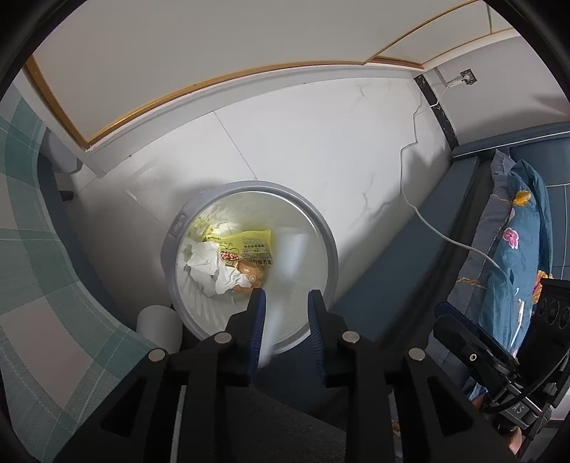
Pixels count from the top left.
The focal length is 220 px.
how far away is the spot at [242, 130] from the camera in this shot
Use millimetres.
about 467 mm
how far away is the bin @ [249, 264] from the camera in this shot
Use millimetres.
about 429 mm
how far away is the spot at [394, 357] from the camera in this shot
Use millimetres.
about 67 mm
how far away is the spot at [342, 126] from the camera in this shot
Use millimetres.
about 599 mm
how far away is the spot at [175, 203] from the camera in this shot
Use millimetres.
about 406 mm
